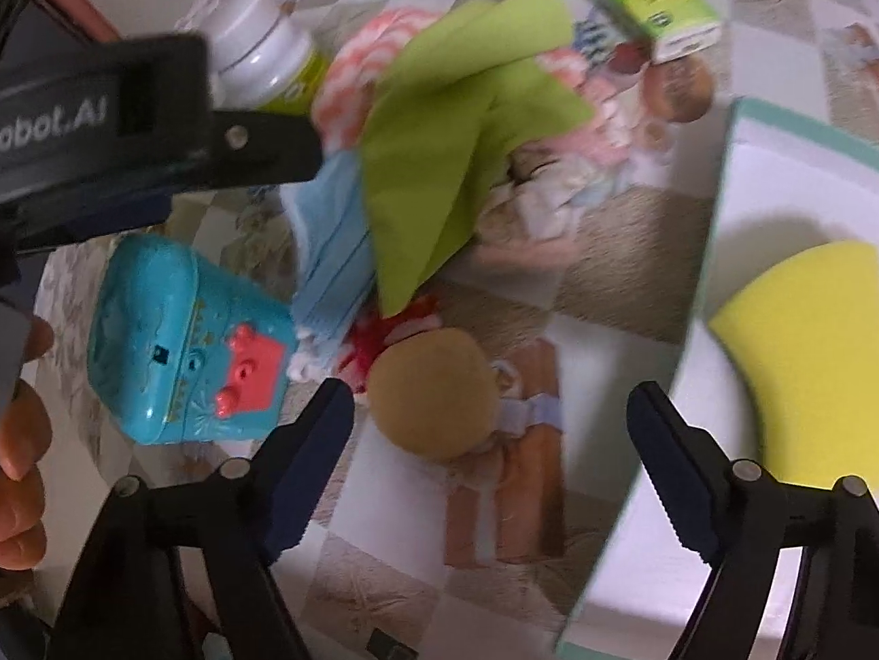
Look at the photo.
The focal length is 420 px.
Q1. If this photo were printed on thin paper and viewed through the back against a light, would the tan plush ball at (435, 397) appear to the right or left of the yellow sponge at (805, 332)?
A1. Right

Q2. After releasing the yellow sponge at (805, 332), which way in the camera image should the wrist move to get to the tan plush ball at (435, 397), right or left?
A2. Left

